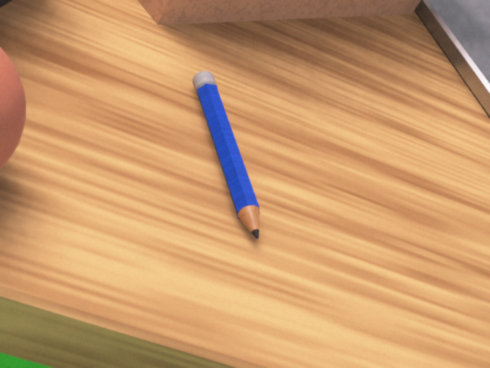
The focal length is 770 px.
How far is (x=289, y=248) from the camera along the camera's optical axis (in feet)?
0.90

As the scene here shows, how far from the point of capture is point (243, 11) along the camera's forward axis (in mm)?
372

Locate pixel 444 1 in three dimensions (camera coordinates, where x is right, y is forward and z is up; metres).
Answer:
(0.126, 0.483, 0.115)

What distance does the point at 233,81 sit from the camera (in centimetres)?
33.7

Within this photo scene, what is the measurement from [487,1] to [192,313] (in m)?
0.37

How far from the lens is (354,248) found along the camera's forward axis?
0.29 m

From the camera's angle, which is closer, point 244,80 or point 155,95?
point 155,95

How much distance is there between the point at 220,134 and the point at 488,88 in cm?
19.6

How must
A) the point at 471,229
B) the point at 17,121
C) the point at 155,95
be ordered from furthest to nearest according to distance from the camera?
the point at 471,229
the point at 155,95
the point at 17,121

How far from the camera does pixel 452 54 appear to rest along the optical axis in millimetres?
447

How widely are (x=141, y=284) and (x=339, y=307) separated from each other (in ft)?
0.24

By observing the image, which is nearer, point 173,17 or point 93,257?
point 93,257

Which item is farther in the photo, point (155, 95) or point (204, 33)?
point (204, 33)

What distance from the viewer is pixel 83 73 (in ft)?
0.97

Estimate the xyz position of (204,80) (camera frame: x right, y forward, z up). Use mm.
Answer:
(-16, 312, 42)

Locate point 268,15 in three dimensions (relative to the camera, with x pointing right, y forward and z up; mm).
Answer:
(12, 388, 85)

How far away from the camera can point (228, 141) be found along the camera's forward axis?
29.0 cm

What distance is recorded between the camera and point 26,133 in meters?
0.26

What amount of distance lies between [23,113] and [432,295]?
166 mm

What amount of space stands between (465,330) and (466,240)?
54mm

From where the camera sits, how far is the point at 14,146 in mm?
215

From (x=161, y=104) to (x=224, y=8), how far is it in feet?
0.27

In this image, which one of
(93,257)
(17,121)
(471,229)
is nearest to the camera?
(17,121)
